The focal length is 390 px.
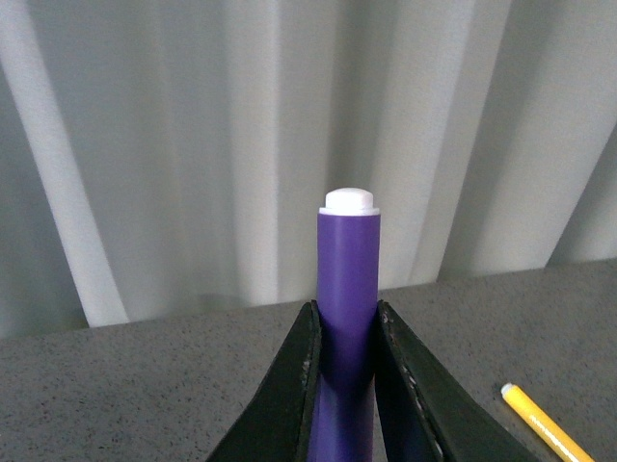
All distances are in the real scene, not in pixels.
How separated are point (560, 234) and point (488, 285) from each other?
11.9cm

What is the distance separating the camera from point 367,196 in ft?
0.306

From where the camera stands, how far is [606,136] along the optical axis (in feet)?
1.414

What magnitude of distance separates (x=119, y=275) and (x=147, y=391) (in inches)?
4.32

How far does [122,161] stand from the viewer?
0.320 metres

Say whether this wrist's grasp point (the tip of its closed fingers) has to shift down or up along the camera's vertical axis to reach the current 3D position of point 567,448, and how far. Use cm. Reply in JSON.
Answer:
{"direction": "down", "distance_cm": 14.2}

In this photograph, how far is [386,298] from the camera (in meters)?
0.458

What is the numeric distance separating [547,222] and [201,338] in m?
0.442

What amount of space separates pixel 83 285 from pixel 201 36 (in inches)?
9.89

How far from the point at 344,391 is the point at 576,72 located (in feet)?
1.494

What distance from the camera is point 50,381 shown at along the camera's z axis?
1.088 ft

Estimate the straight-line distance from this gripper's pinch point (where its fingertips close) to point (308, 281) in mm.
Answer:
345

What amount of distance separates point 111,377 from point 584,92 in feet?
1.798

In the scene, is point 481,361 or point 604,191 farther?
point 604,191

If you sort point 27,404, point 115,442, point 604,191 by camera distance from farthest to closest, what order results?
point 604,191
point 27,404
point 115,442

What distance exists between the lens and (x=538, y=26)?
369 mm

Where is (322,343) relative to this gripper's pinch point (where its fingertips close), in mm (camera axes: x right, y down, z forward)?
(-6, 1, -21)

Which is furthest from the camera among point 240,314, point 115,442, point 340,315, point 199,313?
point 199,313

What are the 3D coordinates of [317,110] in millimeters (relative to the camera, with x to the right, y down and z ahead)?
(8, -111, 338)

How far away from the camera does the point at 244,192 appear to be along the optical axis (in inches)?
14.57

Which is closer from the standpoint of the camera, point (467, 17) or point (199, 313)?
point (467, 17)

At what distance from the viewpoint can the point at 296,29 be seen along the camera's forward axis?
290 mm

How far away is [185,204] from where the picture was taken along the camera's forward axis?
386 mm

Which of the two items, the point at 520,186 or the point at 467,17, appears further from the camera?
the point at 520,186

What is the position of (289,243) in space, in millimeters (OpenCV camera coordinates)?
(-19, 7, 397)

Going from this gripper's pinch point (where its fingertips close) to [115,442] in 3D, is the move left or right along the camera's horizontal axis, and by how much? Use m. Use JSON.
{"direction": "left", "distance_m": 0.154}

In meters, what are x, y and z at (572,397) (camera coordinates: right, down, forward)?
(0.243, 0.149, 0.351)
